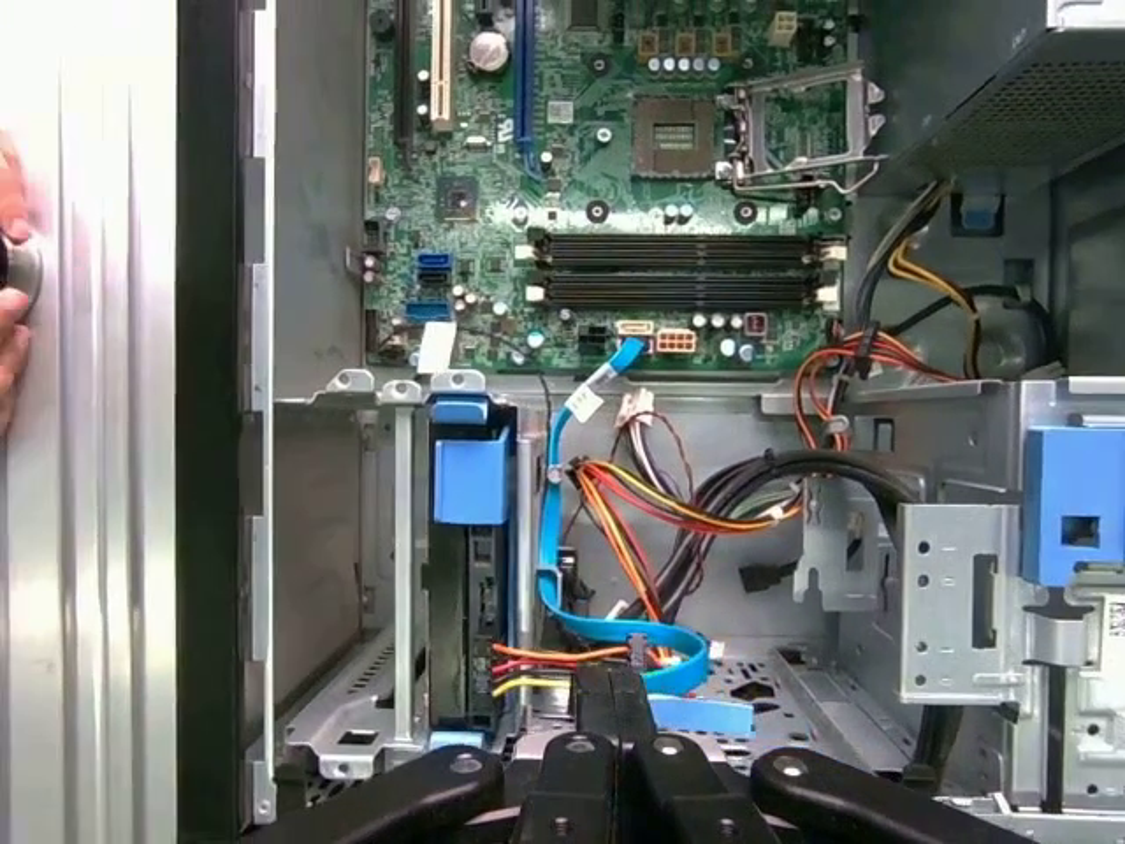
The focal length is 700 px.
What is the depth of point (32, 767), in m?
0.391
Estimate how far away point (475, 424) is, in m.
0.220
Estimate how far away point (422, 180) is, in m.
0.358
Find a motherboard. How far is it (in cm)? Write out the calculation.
Position in the image: (600, 171)
Edges: (366, 188), (842, 188)
Span in pixels = 842 - 366 = 476 px
Actual span ~ 24.0 cm
Distance from the camera = focal length * actual span / span in pixels = 700 * 24.0 / 476 = 35.3 cm
